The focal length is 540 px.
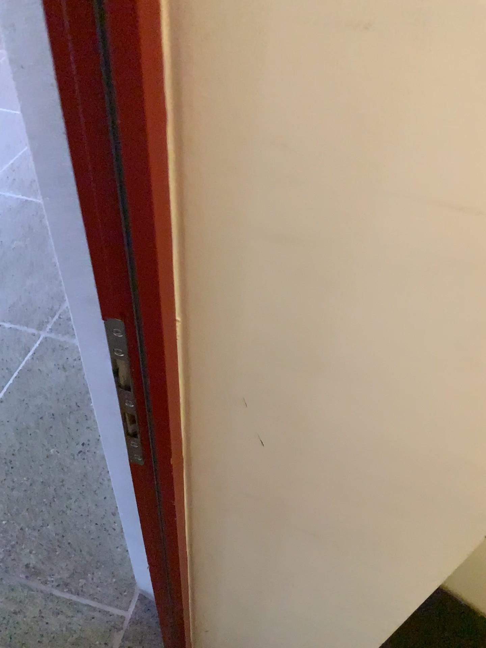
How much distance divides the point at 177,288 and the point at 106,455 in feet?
1.80

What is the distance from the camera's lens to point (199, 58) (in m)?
0.28

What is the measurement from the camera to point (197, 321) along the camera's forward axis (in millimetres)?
422

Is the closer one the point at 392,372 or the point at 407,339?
the point at 407,339

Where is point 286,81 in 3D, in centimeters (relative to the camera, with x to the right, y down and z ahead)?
(2, -12, 27)

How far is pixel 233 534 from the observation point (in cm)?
70

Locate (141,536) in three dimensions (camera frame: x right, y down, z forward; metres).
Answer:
(-0.14, 0.30, 0.73)

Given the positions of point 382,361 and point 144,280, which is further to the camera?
point 382,361

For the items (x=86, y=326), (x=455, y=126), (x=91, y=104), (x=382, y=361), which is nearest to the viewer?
(x=455, y=126)

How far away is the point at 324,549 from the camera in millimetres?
650

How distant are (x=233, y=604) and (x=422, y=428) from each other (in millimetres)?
629

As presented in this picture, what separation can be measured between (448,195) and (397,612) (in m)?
0.64

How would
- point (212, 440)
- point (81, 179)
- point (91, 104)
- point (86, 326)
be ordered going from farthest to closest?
1. point (86, 326)
2. point (212, 440)
3. point (81, 179)
4. point (91, 104)

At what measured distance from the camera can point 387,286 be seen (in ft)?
1.13

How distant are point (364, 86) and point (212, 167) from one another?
0.10 meters

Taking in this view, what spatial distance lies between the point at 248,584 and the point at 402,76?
762mm

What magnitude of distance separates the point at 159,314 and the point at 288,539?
40cm

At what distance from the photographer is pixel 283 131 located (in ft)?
0.96

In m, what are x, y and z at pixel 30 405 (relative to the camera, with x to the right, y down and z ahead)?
(-0.64, 0.27, 1.64)

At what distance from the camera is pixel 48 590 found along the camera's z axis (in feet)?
4.23

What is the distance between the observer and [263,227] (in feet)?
1.12

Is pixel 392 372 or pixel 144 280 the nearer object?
pixel 144 280

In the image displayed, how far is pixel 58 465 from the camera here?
1508mm
